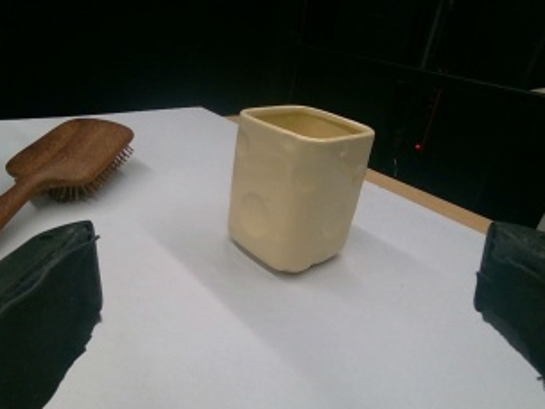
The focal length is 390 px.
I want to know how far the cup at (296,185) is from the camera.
0.260 metres
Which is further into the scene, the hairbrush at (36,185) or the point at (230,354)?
the hairbrush at (36,185)
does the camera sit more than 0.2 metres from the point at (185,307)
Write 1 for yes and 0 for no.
1
